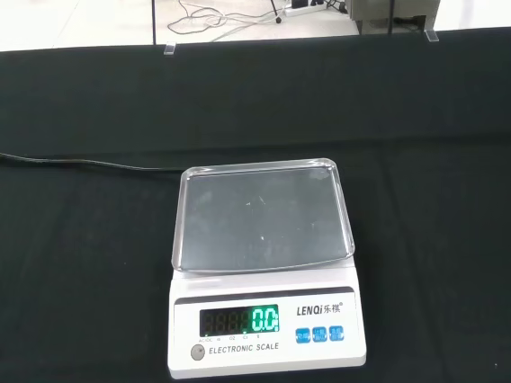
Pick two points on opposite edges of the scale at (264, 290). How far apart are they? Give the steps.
Actual size ~ 18.2 cm
Edges: (174, 274), (353, 261)
Size in pixels = sqrt((353 - 174)**2 + (274 - 261)**2) = 179 px
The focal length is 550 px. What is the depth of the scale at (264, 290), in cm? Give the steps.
Distance from the camera = focal length * actual size / size in pixels = 550 * 18.2 / 179 = 55.9 cm
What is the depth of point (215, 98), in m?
0.906
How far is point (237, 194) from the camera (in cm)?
63.0
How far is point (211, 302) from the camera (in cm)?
54.4
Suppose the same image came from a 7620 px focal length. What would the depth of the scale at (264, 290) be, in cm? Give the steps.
Distance from the camera = focal length * actual size / size in pixels = 7620 * 18.2 / 179 = 774.8 cm
